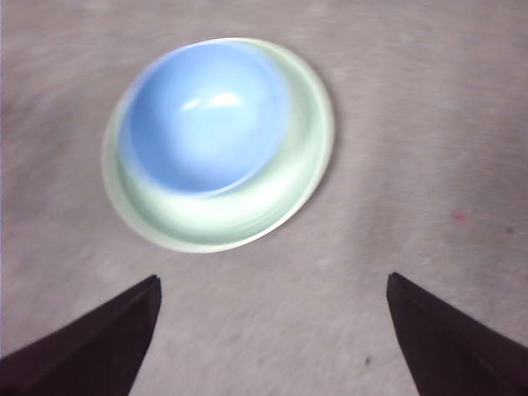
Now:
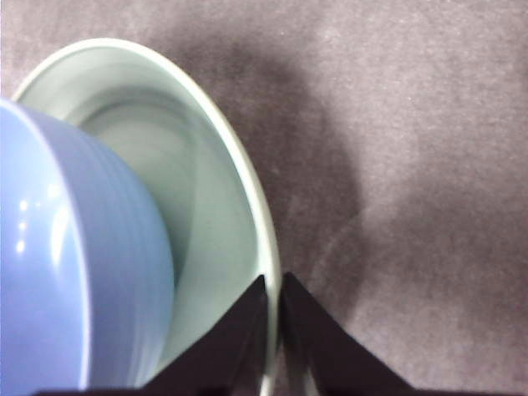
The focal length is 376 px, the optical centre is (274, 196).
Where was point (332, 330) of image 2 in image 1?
on the gripper
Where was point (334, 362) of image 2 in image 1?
on the gripper
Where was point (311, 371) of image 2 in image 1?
on the gripper
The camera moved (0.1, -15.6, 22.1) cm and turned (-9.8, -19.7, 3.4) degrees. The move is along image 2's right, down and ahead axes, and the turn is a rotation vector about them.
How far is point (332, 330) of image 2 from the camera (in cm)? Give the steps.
Match in image 1: it moves with the camera, so can't triangulate
Estimated depth ≈ 8.6 cm
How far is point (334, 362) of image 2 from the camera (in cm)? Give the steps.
Match in image 1: it moves with the camera, so can't triangulate
Estimated depth ≈ 7.4 cm
